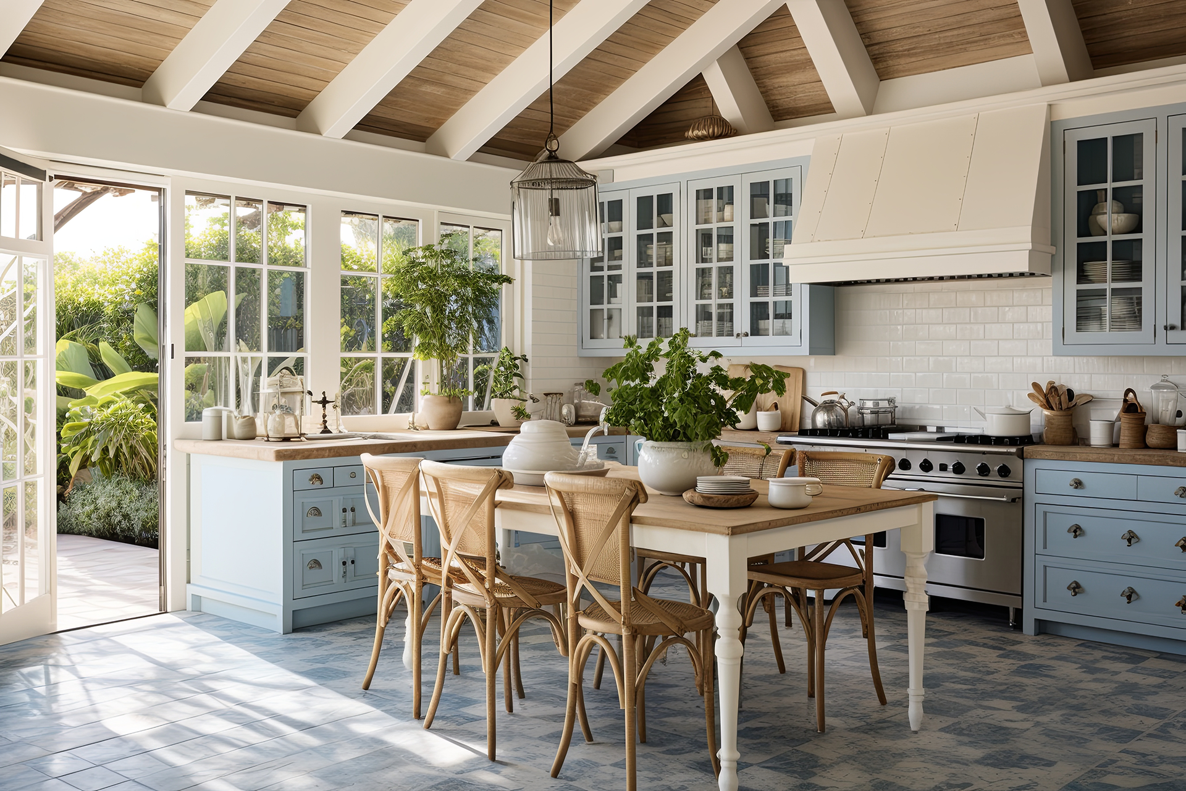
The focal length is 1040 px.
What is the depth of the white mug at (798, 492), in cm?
345.9
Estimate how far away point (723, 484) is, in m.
3.553
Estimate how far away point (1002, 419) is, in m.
5.668
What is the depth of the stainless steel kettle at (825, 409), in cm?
627.7
